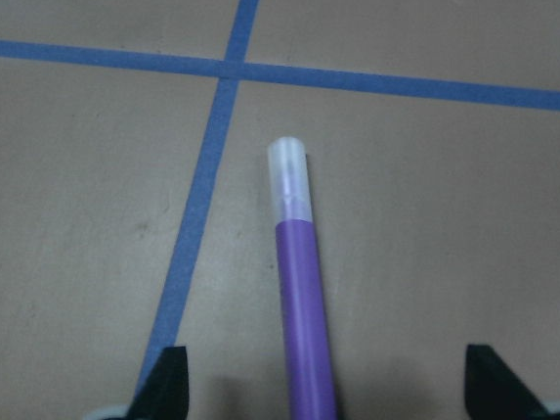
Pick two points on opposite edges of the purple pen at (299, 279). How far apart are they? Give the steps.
Actual size ≈ 1.5 cm
Edge pixels: (281, 281), (320, 277)
Size in the image = sqrt((320 - 281)^2 + (281 - 277)^2) = 39 px
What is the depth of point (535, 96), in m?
0.196
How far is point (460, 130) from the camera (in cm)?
19.3
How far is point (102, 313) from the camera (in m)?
0.176
